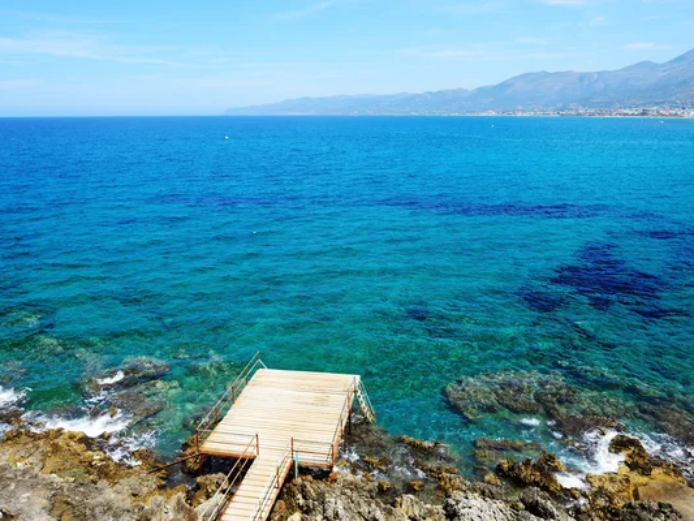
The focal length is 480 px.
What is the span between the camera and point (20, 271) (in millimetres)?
43673

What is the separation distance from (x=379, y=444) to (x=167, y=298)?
23104 millimetres

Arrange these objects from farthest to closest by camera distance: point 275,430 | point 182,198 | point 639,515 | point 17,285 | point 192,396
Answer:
point 182,198 > point 17,285 > point 192,396 > point 275,430 > point 639,515

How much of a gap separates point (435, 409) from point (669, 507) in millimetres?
11287

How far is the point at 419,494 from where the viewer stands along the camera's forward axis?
68.7 feet

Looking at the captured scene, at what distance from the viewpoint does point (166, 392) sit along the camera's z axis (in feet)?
92.9

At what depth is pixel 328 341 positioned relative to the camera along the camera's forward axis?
3355 cm

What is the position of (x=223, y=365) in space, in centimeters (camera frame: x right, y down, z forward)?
(-789, 669, 3104)

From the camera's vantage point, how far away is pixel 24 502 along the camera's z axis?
63.8ft

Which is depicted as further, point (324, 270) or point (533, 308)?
point (324, 270)

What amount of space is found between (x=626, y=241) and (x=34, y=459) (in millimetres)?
55162

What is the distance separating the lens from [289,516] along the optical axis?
19091 mm

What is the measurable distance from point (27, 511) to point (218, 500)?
7.20 meters

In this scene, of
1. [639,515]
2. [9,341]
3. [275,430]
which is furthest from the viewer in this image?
[9,341]

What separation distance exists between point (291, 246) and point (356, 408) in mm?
26926

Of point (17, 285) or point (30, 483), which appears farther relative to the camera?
point (17, 285)

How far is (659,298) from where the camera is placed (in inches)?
1525

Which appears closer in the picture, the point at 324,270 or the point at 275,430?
the point at 275,430

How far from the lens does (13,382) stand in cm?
2917

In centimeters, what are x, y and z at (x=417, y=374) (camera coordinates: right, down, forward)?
(438, 709, 3014)

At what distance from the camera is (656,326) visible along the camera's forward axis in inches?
1366

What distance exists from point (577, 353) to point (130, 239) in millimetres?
45287

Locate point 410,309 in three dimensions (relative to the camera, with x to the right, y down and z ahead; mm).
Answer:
(5039, 3853, 38191)
